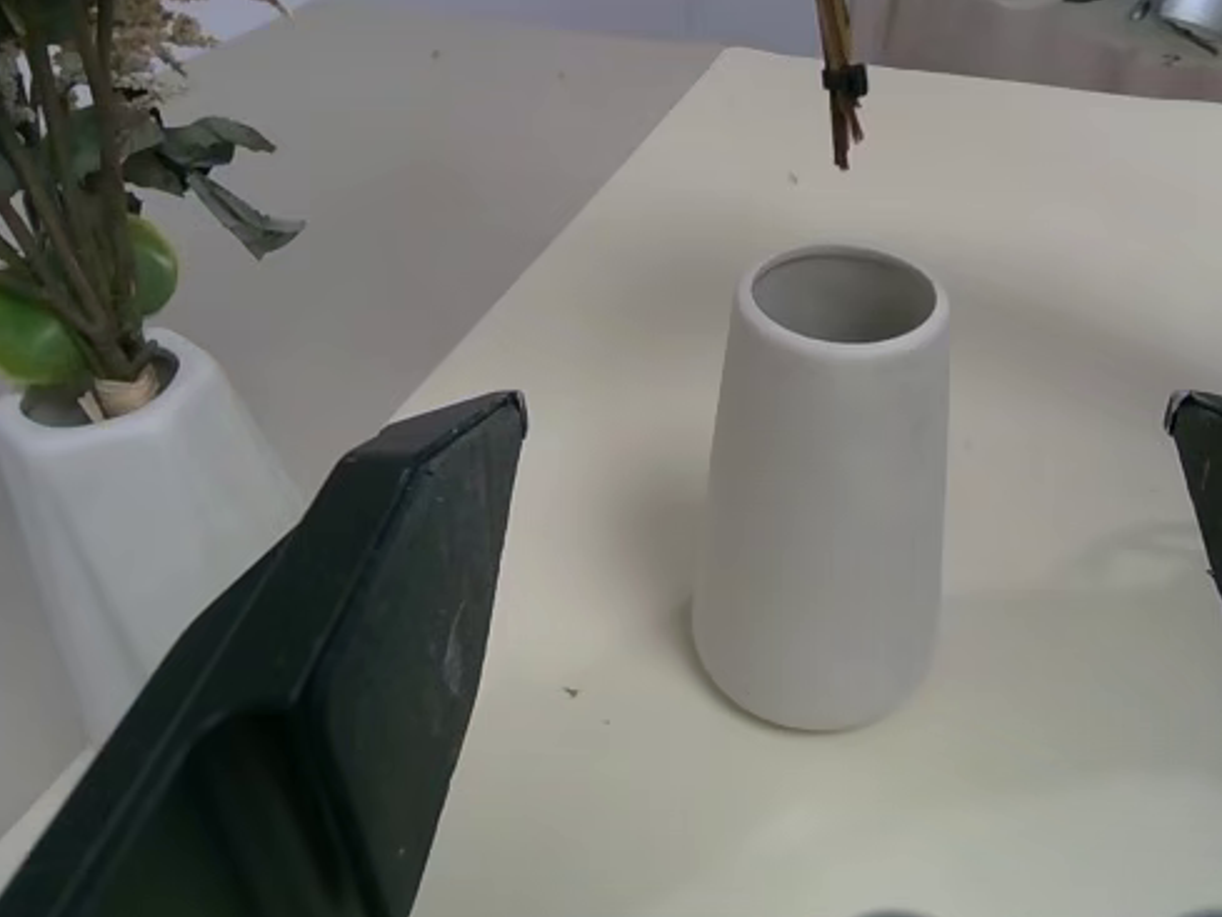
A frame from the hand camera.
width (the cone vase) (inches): 2.6
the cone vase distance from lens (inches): 9.9
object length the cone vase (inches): 5.8
